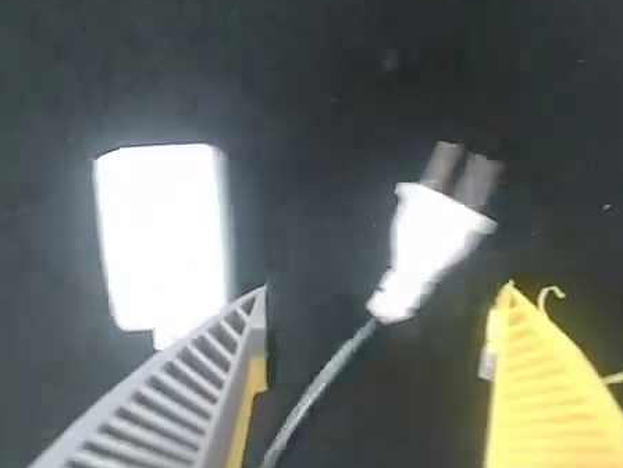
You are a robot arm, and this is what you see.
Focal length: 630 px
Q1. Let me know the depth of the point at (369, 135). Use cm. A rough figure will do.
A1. ~20cm

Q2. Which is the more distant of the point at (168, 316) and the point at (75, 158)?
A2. the point at (75, 158)

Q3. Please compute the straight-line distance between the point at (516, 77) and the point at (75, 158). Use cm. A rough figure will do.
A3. ~14cm

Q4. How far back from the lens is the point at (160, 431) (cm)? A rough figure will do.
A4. ~9cm

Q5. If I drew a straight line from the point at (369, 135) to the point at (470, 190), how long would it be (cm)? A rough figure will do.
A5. ~4cm

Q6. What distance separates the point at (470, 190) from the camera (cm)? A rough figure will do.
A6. ~19cm

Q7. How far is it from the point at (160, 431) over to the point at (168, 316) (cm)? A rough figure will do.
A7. ~9cm

